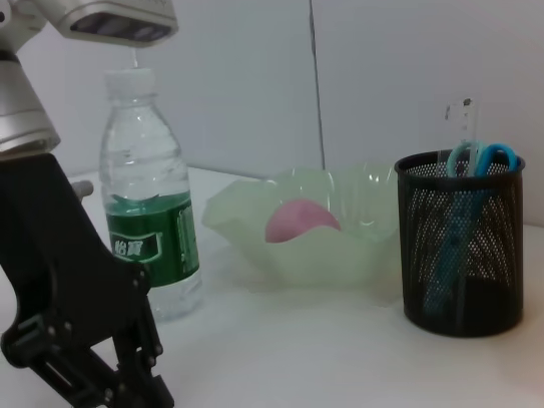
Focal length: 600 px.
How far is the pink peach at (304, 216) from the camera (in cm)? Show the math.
Actual span ≈ 5.2 cm
Edges: (267, 225), (328, 212)
Apparent span = √((328 − 267)² + (225 − 212)²) = 62 px
Distance = focal length × actual span / apparent span = 600 × 5.2 / 62 = 50.3 cm
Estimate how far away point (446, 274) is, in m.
0.38
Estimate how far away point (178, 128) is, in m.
0.95
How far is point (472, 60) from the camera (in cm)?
57.3
